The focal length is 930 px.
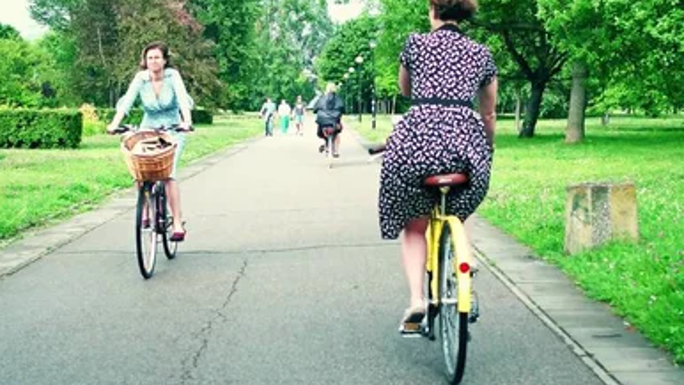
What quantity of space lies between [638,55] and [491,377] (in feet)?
74.5

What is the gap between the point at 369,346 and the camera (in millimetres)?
5558

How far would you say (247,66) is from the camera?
6385 centimetres

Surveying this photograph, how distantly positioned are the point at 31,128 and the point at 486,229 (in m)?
21.2

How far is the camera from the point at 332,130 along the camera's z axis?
2227cm

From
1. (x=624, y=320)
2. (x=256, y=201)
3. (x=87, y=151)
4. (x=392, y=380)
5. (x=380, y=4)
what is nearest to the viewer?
(x=392, y=380)

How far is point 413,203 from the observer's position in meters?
5.06

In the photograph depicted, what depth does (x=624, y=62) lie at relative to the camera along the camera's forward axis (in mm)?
26353

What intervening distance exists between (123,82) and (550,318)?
3980 centimetres

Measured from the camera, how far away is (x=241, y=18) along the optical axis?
205 ft

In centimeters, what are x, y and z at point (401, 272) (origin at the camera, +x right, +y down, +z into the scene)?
(51, 69, 806)

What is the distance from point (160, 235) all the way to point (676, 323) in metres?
4.85

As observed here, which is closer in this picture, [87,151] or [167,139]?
[167,139]

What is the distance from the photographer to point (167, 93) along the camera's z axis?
8.59 metres

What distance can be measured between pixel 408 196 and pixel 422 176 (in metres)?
0.21

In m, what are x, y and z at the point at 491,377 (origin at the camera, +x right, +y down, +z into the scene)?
(0.79, 0.97, 4.89)

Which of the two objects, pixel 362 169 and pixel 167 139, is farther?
pixel 362 169

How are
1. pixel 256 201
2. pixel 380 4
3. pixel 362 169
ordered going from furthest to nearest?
1. pixel 380 4
2. pixel 362 169
3. pixel 256 201

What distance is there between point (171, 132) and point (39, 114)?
21344 mm

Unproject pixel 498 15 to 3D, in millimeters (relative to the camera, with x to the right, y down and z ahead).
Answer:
(5334, -6027, 31556)

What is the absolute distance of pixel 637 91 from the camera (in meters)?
36.4

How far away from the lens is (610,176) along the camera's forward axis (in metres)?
17.8
